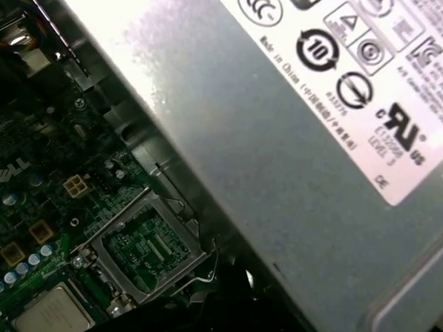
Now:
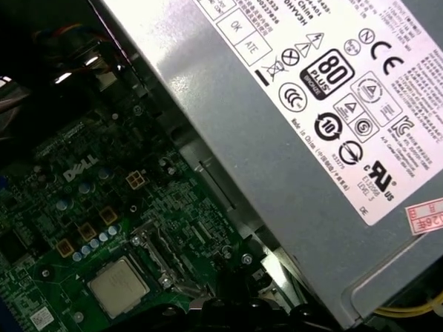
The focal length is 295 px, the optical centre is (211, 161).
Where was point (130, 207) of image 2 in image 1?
[71, 221]
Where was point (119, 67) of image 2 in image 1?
[57, 54]
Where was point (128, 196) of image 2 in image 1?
[68, 207]
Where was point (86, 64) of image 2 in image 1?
[7, 41]
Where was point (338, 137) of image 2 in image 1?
[333, 66]
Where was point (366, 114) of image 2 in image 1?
[373, 33]
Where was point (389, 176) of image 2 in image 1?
[414, 126]
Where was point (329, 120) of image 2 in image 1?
[318, 40]
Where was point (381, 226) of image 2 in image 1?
[409, 206]
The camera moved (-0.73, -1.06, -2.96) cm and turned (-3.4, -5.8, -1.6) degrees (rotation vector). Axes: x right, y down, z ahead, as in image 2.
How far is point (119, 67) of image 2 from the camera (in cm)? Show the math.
In image 1: (57, 54)
Lens distortion: small
Corrected for the turn = (57, 54) rotated by (3.4, 5.8, 1.6) degrees = (93, 35)
Parallax in y = 35 - 67 = -32 px
Pixels from centre = 35 - 161 = -126 px
Depth = (focal length * move down - pixels from centre * move ahead) / parallax = (295 * (-1.06) - (-126) * (-2.96)) / (-32) = (-312.7 - 372.96) / (-32) = -685.66 / (-32) = 21.4 cm
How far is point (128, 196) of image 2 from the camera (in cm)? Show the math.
In image 1: (68, 207)
Lens distortion: small
Corrected for the turn = (68, 207) rotated by (3.4, 5.8, 1.6) degrees = (103, 184)
Parallax in x = 103 - 128 = -25 px
Pixels from centre = 103 - 211 = -108 px
Depth = (focal length * move right - pixels from centre * move ahead) / parallax = (295 * (-0.73) - (-108) * (-2.96)) / (-25) = (-215.35 - 319.68) / (-25) = -535.03 / (-25) = 21.4 cm
